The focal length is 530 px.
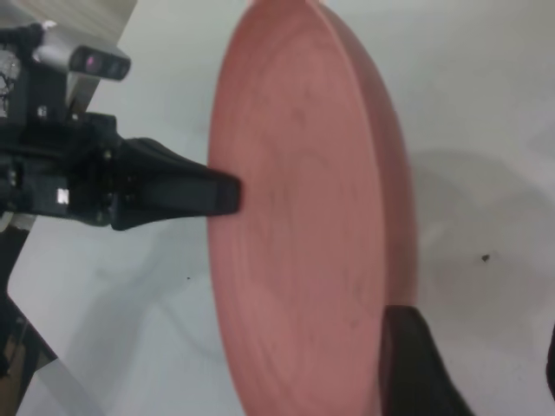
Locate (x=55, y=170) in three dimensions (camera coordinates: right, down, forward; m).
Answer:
(-0.118, -0.023, 0.288)

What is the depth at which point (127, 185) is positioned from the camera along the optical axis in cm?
30.7

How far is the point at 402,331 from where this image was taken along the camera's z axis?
108 millimetres

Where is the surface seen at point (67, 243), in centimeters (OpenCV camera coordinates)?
(-27.7, 4.2, 71.5)

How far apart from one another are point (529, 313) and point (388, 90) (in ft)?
0.67

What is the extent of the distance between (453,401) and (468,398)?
0.25m

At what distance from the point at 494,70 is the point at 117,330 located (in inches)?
17.24

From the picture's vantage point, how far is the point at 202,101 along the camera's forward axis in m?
0.60

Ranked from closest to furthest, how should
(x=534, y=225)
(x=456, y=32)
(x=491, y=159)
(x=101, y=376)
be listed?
(x=534, y=225) → (x=491, y=159) → (x=456, y=32) → (x=101, y=376)

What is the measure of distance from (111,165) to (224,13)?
39.0 cm

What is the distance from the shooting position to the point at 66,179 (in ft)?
0.95

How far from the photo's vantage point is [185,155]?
1.936ft

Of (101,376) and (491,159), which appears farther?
(101,376)

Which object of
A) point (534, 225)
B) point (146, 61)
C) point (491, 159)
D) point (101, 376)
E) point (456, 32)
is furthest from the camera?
point (146, 61)

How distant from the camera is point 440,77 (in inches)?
15.42

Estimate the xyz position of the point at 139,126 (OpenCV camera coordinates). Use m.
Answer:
(-0.173, -0.112, 0.685)

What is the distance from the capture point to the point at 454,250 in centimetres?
34.0

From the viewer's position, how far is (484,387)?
302 mm

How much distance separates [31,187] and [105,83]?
55.6cm

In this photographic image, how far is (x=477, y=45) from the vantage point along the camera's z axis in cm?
37.9

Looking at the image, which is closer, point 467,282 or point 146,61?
point 467,282

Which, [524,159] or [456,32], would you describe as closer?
[524,159]
